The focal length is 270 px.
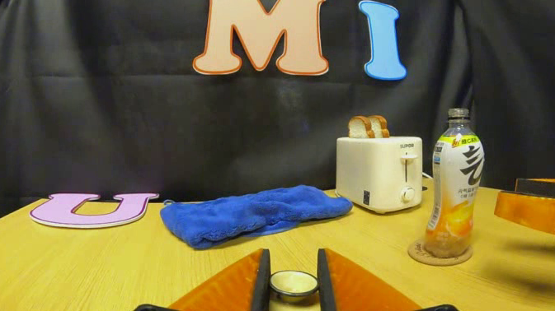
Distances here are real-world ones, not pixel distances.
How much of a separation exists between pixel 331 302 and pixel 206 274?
0.262 meters

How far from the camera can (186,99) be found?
647 mm

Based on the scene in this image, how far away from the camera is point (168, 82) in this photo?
626mm

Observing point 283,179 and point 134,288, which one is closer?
point 134,288

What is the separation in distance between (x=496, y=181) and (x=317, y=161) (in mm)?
861

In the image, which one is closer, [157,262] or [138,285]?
[138,285]

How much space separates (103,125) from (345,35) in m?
0.772

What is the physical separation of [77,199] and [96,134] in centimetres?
21.1

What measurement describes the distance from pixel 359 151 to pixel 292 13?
1.571 feet

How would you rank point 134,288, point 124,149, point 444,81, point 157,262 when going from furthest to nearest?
point 444,81 > point 124,149 > point 157,262 > point 134,288

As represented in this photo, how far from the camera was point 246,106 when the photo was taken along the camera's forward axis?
68.7 cm

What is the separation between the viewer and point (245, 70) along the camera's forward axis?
0.657 m

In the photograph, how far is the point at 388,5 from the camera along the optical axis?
734 millimetres

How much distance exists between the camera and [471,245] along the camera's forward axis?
29.9 cm

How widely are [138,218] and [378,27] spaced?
3.045 ft

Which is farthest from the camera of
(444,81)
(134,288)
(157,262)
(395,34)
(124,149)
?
(444,81)

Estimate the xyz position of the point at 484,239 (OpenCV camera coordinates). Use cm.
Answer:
(32.6, 16.3, 30.7)

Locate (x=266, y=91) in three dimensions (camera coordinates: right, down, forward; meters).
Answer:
(-0.030, -0.195, 0.691)

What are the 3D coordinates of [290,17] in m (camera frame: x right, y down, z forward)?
(0.032, -0.441, 0.650)

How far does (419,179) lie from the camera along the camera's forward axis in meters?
0.514

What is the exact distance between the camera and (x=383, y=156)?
505 mm

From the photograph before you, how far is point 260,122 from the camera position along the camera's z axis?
2.326 ft
